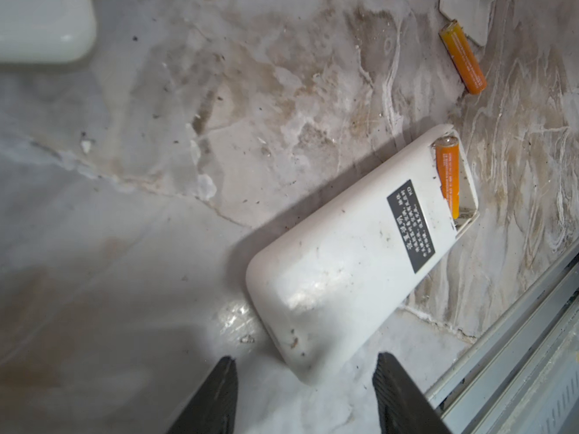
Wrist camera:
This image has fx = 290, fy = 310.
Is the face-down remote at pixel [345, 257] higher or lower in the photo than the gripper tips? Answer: In the photo, the face-down remote at pixel [345, 257] appears higher than the gripper tips.
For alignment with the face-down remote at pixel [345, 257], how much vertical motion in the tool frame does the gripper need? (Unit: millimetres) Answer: Target offset 20 mm up.
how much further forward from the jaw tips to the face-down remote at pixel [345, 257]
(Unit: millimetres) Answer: Around 32 mm forward.
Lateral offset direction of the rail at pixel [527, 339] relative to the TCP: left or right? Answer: Easy: right.
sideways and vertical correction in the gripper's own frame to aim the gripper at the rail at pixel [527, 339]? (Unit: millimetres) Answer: The gripper should go 176 mm right and 102 mm down.
